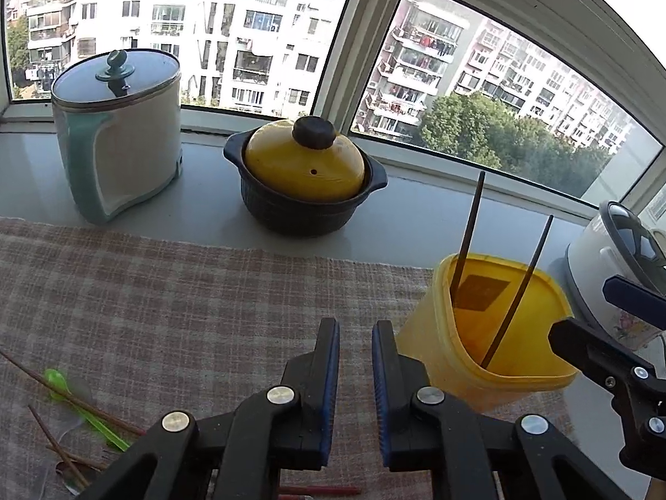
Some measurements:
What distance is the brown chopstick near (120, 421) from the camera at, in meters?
Approx. 0.205m
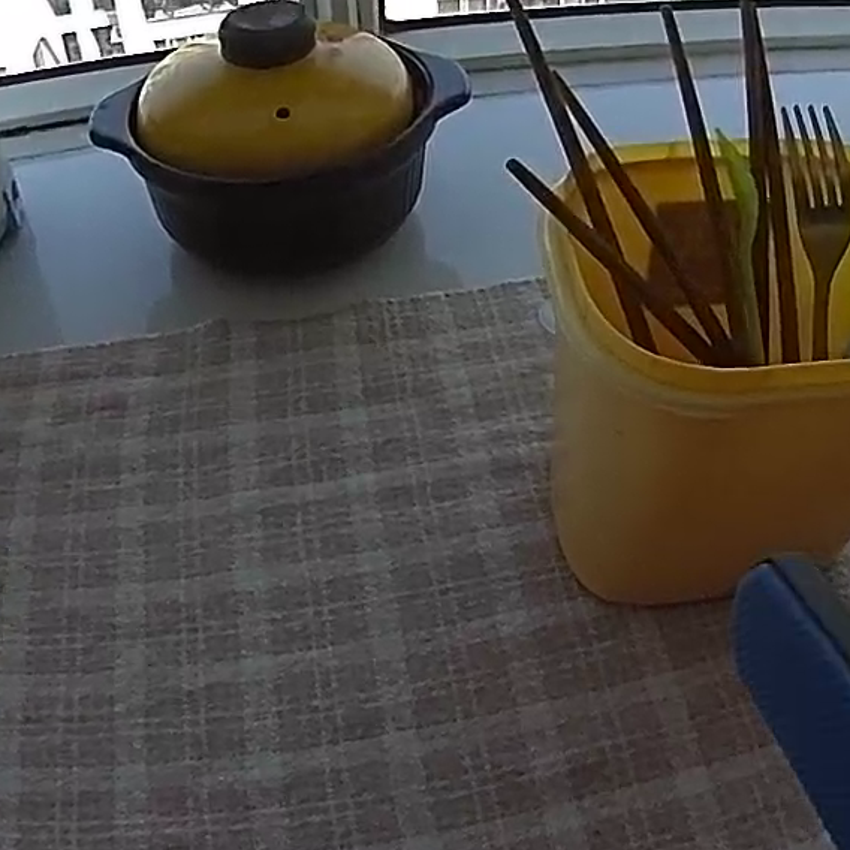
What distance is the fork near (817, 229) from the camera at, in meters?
Approx. 0.299m
